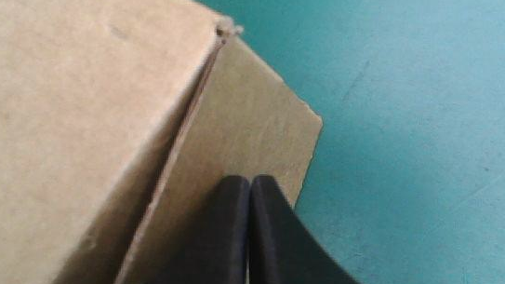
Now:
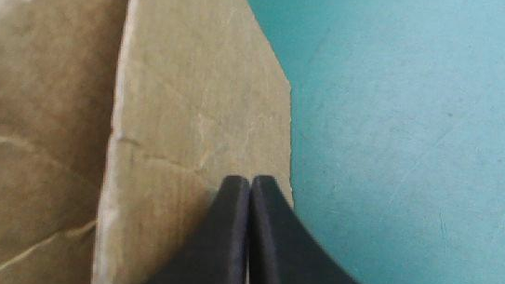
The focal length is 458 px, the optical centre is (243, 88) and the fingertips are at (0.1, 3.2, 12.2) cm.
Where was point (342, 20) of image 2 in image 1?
[383, 56]
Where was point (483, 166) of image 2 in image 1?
out of view
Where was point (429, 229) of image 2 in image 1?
[451, 281]
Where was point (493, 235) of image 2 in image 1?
out of view
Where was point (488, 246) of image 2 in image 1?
out of view
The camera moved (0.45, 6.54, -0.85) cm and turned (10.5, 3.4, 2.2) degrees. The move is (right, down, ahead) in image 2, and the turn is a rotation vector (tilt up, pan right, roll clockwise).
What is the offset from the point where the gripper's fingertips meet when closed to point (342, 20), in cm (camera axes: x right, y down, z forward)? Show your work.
Same point in image 1: (383, 56)
Lens distortion: small
With the camera's turn undone = (383, 56) rotated by (-10.5, -3.4, -2.2) degrees = (354, 135)
Disparity in y = 135 − 20 = 115 px
Pixels from centre = 135 − 88 = 47 px
Depth = (focal length × move down − pixels from centre × move ahead) / disparity = (458 × 6.54 − 47 × (-0.85)) / 115 = (2995.32 − (-39.95)) / 115 = 3035.27 / 115 = 26.4 cm
Right of the camera = (x − centre x) × depth / focal length = (342 − 243) × 26.4 / 458 = 5.7 cm
Down from the camera = (y − centre y) × depth / focal length = (20 − 88) × 26.4 / 458 = -3.9 cm
Offset = (right, down, depth) − fingertips = (5.7, -3.9, 26.4) − (0.1, 3.2, 12.2) = (5.6, -7.1, 14.2) cm
If I closed now, would that point be between the fingertips? no
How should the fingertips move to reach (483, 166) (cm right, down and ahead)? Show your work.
Same point in image 1: out of view, so can't triangulate
Depth by eye ≈ 22.8 cm
Right of the camera ≈ 11.8 cm
Down from the camera ≈ 3.8 cm
Offset = (right, down, depth) − fingertips = (11.8, 3.8, 22.8) − (0.1, 3.2, 12.2) = (11.7, 0.6, 10.6) cm
If I closed now, would that point be between the fingertips? no
